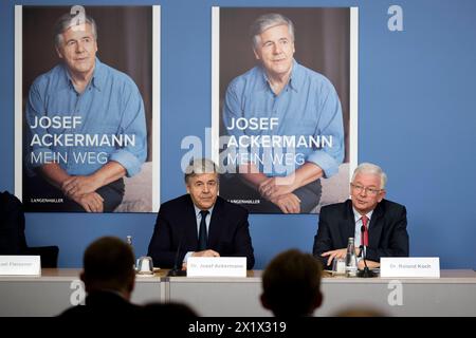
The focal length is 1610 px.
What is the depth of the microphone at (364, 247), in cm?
863.5
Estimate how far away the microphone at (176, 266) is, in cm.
879.2
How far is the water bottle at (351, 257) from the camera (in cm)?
882.9
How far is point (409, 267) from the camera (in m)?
8.620
